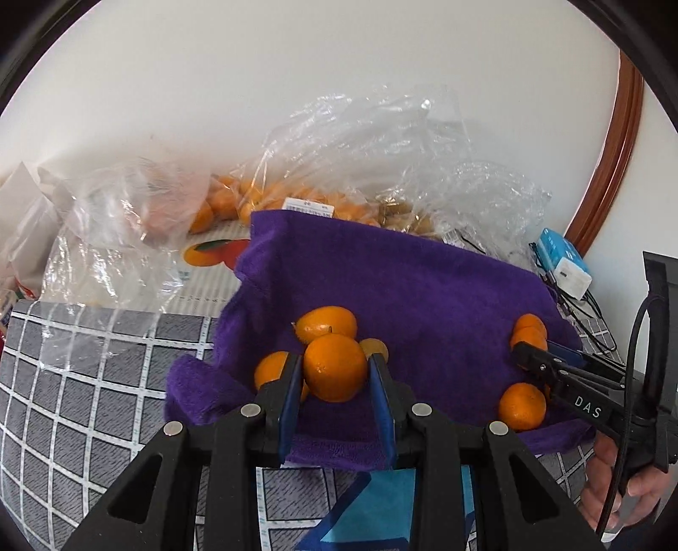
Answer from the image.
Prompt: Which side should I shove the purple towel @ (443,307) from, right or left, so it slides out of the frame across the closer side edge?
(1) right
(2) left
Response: 2

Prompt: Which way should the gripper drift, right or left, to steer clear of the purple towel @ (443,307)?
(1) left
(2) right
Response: 1

